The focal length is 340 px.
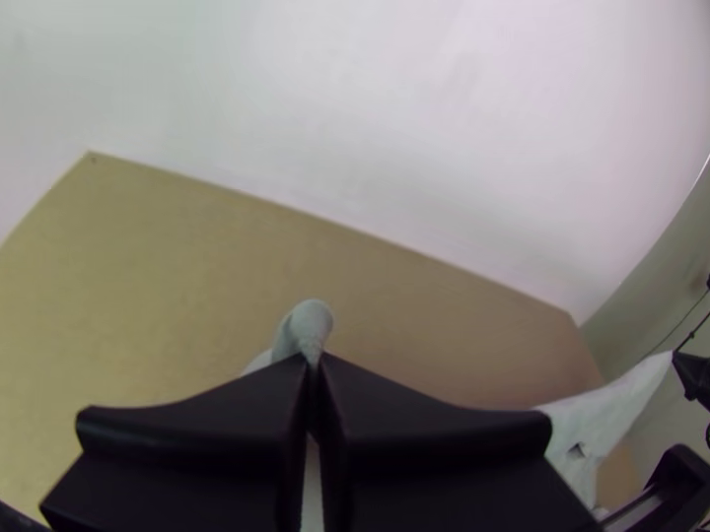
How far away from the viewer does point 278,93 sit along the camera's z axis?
1.417ft

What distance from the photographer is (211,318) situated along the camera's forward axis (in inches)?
12.81

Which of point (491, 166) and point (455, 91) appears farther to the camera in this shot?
point (491, 166)

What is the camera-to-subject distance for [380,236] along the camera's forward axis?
0.629 meters

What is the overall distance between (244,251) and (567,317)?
90.1 cm

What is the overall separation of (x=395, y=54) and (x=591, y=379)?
823mm

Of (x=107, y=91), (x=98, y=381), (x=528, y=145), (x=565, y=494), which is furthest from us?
(x=528, y=145)

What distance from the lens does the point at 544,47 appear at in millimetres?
424

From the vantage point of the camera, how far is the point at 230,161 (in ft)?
1.590

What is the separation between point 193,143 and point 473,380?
544 millimetres

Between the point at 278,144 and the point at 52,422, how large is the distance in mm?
460

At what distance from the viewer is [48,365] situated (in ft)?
0.635

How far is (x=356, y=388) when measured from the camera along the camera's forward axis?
65 millimetres

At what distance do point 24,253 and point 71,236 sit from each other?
0.065 meters

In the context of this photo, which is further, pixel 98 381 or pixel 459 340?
pixel 459 340

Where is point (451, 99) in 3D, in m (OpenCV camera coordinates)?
(0.158, -0.262, 0.478)

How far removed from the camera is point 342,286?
1.521 feet

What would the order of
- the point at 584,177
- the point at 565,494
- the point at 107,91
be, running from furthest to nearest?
the point at 584,177 → the point at 107,91 → the point at 565,494

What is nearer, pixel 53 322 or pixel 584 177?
pixel 53 322

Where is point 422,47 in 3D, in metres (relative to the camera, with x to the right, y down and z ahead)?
(0.108, -0.317, 0.417)

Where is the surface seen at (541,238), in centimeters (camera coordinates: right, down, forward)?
(44.1, -6.4, 71.3)

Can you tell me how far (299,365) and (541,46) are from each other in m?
0.621

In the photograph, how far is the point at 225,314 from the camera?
1.107 feet
